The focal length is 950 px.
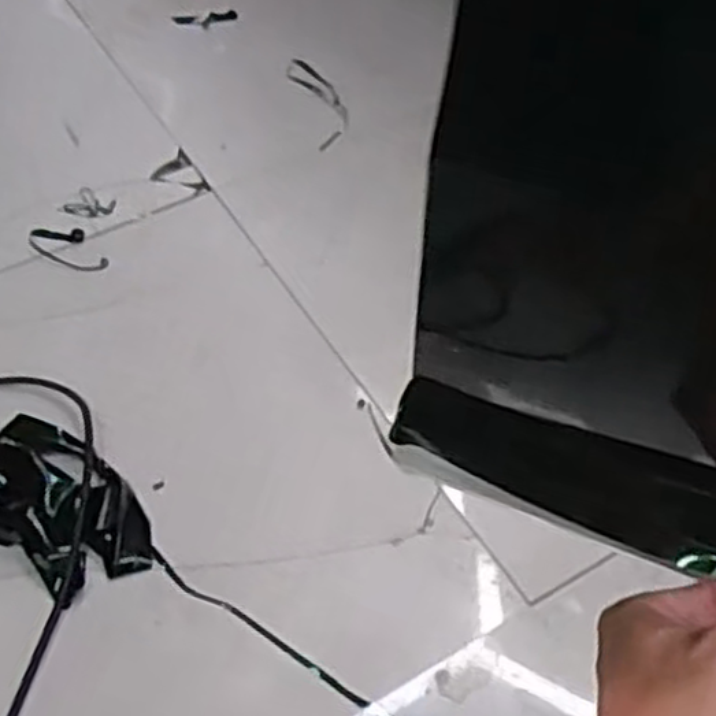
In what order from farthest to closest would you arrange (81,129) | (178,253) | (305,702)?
1. (81,129)
2. (178,253)
3. (305,702)

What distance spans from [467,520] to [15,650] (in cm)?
38.4

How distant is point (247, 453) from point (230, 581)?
125 mm

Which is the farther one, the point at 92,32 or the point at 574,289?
the point at 92,32

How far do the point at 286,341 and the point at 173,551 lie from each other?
24.5 centimetres

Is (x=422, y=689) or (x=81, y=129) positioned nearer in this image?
(x=422, y=689)

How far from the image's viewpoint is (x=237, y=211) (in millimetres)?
1085

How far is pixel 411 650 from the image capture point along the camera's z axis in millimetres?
763

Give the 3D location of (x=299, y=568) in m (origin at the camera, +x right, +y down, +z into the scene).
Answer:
(-0.050, 0.179, 0.812)

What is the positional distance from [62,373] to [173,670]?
33.0cm

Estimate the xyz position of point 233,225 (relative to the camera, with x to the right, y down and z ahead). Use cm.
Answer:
(-14.1, -15.0, 106.9)

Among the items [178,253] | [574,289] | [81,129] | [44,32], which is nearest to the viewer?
[574,289]

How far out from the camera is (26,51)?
1289mm

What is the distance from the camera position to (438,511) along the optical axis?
0.838 metres

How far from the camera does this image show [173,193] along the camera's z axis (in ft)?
3.660

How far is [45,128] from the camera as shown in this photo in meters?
1.182

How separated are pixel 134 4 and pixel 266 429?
31.30 inches

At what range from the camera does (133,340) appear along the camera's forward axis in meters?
0.962

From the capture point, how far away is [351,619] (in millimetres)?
780

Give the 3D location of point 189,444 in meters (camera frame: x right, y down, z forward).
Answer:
(-0.157, 0.080, 0.888)

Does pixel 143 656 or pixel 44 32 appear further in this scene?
pixel 44 32

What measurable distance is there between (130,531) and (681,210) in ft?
1.710

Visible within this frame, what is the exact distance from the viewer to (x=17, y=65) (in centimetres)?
126.8
